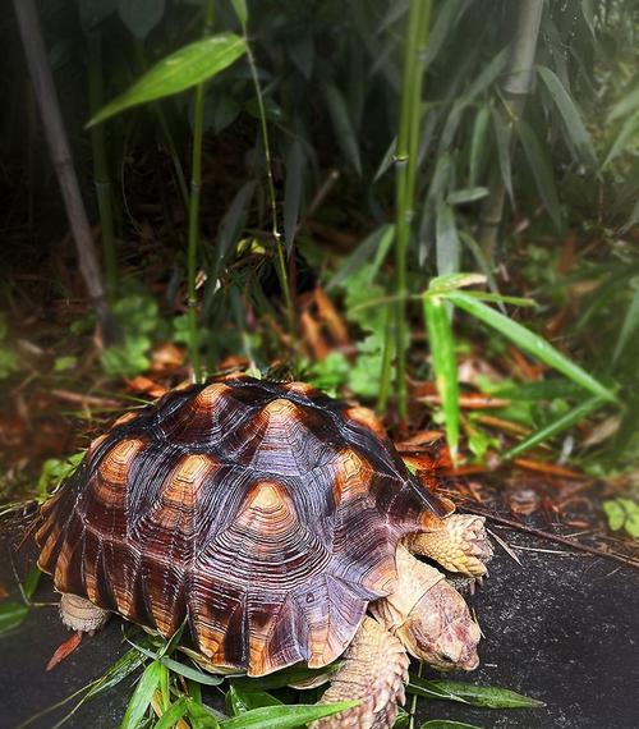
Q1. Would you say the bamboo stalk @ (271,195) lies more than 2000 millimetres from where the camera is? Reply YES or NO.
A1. NO

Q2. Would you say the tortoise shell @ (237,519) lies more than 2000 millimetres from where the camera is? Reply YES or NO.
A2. NO

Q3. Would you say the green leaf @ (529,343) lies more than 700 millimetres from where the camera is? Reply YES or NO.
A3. YES

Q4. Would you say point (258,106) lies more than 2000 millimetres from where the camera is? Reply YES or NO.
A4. NO

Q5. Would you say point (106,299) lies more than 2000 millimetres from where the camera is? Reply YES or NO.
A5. NO

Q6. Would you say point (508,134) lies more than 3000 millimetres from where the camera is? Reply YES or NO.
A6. NO

